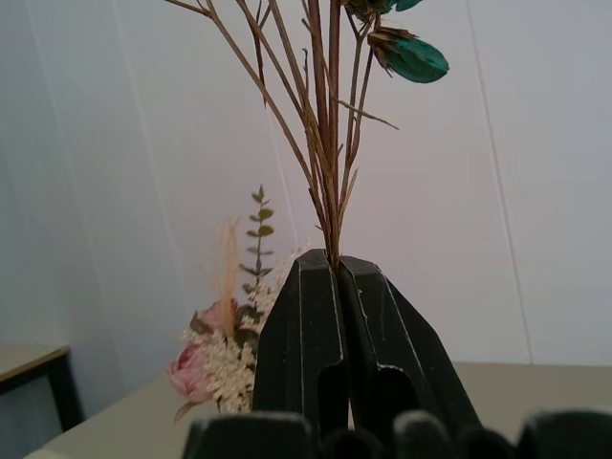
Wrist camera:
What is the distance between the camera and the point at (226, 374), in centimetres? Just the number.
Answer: 25.5
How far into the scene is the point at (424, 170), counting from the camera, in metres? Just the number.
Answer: 0.600
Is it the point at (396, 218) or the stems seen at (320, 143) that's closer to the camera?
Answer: stems seen at (320, 143)
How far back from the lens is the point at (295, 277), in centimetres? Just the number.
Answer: 7.7
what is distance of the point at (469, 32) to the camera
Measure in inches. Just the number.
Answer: 21.1
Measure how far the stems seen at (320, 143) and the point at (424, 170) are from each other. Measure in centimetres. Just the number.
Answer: 54.4
